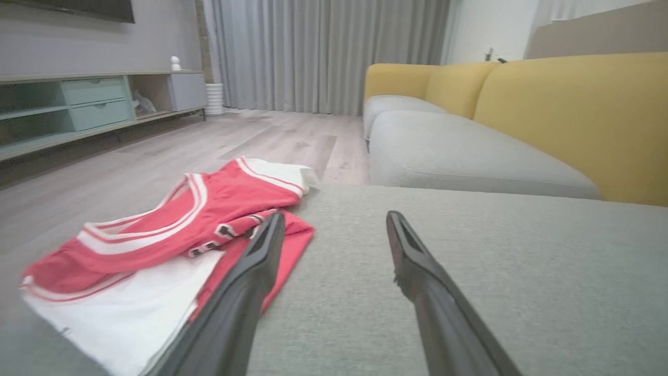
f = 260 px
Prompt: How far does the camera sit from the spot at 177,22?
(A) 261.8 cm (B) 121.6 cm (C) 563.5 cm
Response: (A)

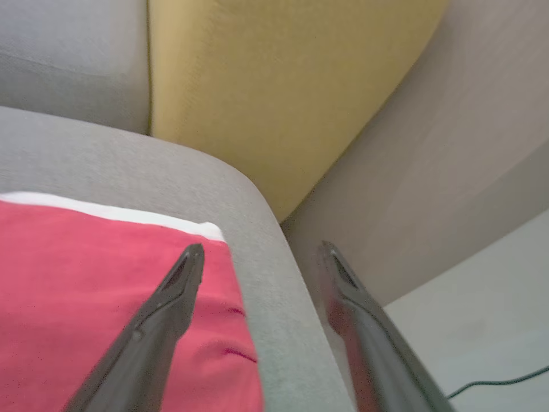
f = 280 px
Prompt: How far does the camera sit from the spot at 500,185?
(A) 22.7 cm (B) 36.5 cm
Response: (B)

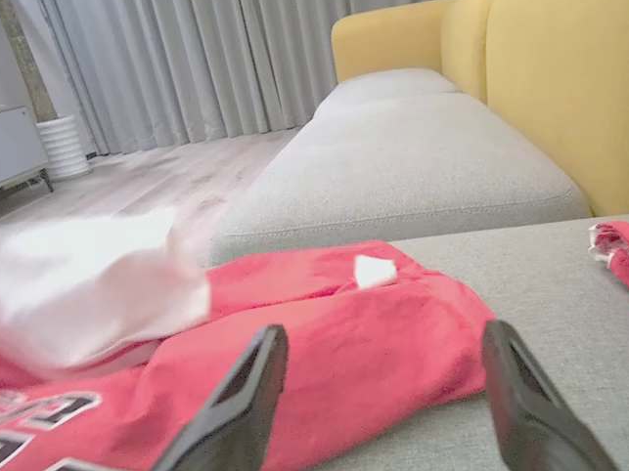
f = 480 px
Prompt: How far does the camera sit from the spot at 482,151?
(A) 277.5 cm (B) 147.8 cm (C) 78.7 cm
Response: (C)

